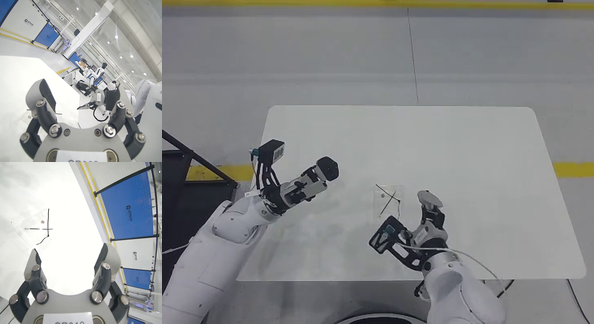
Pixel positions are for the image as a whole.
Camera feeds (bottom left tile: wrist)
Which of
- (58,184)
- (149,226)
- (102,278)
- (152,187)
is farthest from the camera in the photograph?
(149,226)

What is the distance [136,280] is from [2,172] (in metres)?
4.587

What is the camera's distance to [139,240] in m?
2.253

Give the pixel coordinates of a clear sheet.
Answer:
[27, 223]

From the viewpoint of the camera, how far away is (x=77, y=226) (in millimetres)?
422

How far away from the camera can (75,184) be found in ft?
1.359

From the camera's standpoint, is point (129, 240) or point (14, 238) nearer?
point (14, 238)

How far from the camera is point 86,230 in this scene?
48.1cm

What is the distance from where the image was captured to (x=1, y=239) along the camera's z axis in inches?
6.92

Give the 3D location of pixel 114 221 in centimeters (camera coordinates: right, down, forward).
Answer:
(88.0, -57.7, 200.6)

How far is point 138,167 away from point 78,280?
1.738 metres

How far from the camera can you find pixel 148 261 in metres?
2.558

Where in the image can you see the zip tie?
(48, 223)

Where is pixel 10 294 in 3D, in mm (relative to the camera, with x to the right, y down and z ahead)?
(-201, 151, 186)

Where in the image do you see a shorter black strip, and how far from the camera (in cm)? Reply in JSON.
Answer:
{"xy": [32, 228], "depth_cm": 24.1}

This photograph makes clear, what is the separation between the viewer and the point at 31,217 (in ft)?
0.788

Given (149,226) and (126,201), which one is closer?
(126,201)

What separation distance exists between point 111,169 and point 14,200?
5.338 ft

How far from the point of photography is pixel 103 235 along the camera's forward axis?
2.273 meters

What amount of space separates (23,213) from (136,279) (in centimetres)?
443.7
